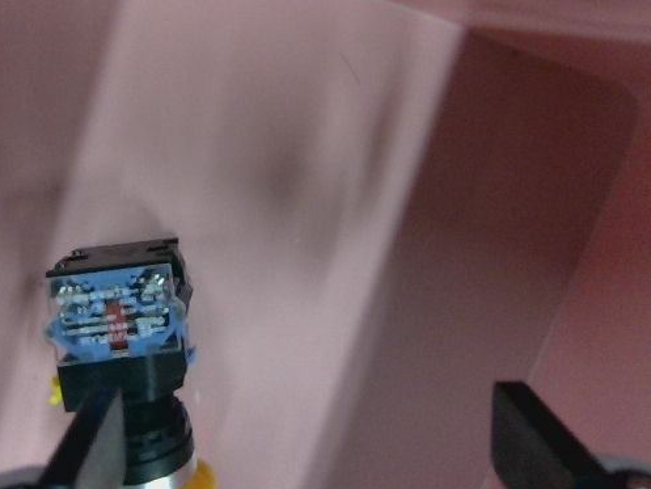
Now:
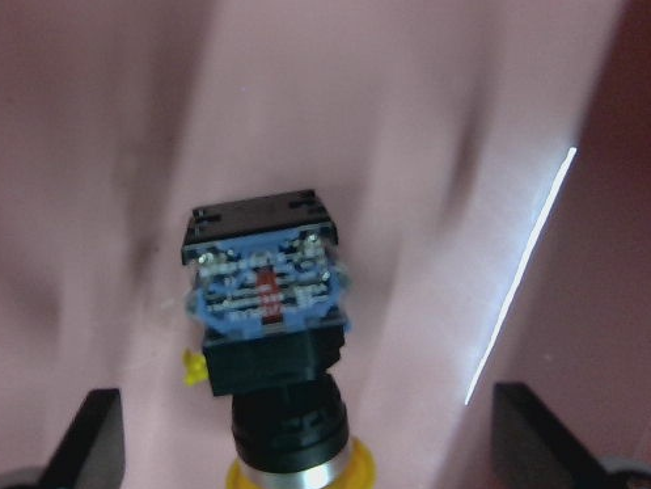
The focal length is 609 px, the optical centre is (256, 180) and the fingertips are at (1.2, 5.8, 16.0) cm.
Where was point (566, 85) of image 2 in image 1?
[391, 159]
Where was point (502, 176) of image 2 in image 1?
[340, 236]
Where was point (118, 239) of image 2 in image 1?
[9, 271]
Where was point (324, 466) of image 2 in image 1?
[165, 479]
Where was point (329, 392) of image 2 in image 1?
[175, 415]
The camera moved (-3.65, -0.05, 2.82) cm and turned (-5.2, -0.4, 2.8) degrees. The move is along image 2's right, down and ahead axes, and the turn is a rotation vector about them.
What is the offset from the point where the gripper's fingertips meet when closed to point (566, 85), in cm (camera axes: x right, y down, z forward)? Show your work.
Same point in image 1: (391, 159)
Lens distortion: small
With the camera's turn undone = (391, 159) rotated by (5.2, 0.4, -2.8) degrees = (394, 97)
Parallax in x = 394 − 566 = -172 px
Pixels from centre = 394 − 256 = 138 px
Depth = (focal length × move right − pixels from centre × move ahead) / parallax = (609 × (-3.65) − 138 × 2.82) / (-172) = (-2222.85 − 389.16) / (-172) = -2612.01 / (-172) = 15.2 cm
Right of the camera = (x − centre x) × depth / focal length = (566 − 256) × 15.2 / 609 = 7.7 cm
Down from the camera = (y − centre y) × depth / focal length = (85 − 180) × 15.2 / 609 = -2.4 cm
From the fingertips = (right, down, depth) − fingertips = (7.7, -2.4, 15.2) − (1.2, 5.8, 16.0) = (6.5, -8.2, -0.8) cm
Between the fingers? no
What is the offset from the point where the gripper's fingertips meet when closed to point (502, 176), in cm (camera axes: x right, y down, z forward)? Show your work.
Same point in image 1: (340, 236)
Lens distortion: small
With the camera's turn undone = (340, 236) rotated by (5.2, 0.4, -2.8) degrees = (345, 176)
Parallax in x = 345 − 502 = -157 px
Pixels from centre = 345 − 256 = 89 px
Depth = (focal length × move right − pixels from centre × move ahead) / parallax = (609 × (-3.65) − 89 × 2.82) / (-157) = (-2222.85 − 250.98) / (-157) = -2473.83 / (-157) = 15.8 cm
Right of the camera = (x − centre x) × depth / focal length = (502 − 256) × 15.8 / 609 = 6.4 cm
Down from the camera = (y − centre y) × depth / focal length = (176 − 180) × 15.8 / 609 = -0.1 cm
From the fingertips = (right, down, depth) − fingertips = (6.4, -0.1, 15.8) − (1.2, 5.8, 16.0) = (5.2, -5.9, -0.2) cm
Between the fingers? no
